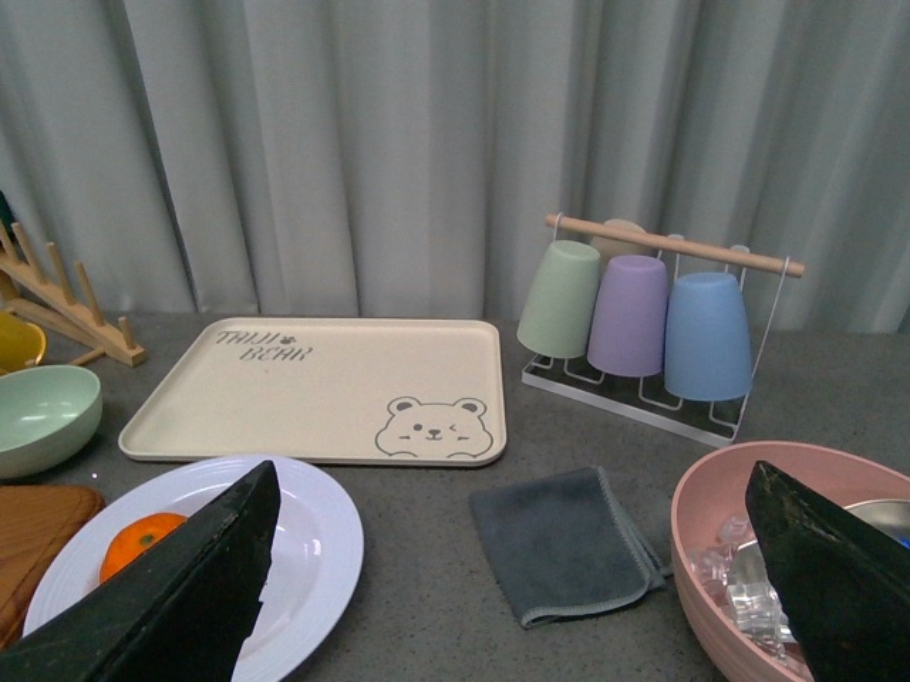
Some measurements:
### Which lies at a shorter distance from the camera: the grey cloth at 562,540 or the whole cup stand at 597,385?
The grey cloth.

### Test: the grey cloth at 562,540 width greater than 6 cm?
Yes.

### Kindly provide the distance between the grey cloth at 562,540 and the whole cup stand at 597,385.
0.235 m.

